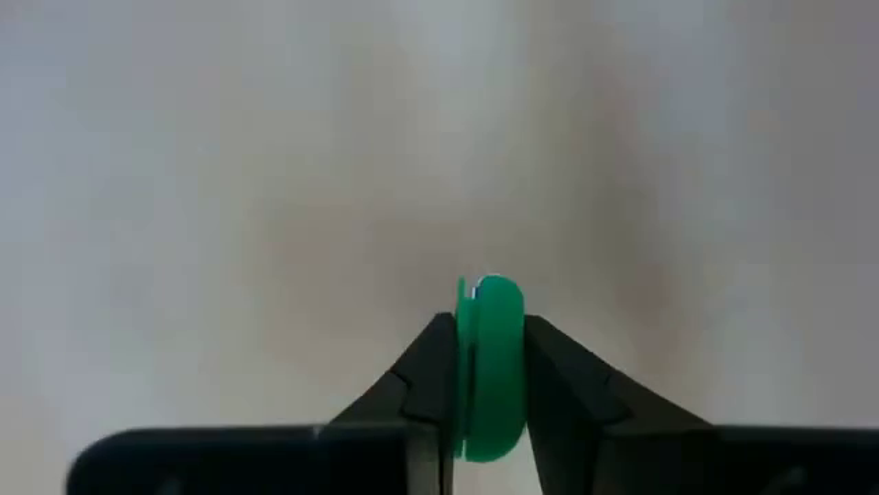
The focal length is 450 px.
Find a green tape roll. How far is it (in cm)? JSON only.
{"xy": [491, 365], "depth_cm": 9.5}
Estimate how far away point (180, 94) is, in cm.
12.6
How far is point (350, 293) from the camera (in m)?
0.13
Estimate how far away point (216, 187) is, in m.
0.13
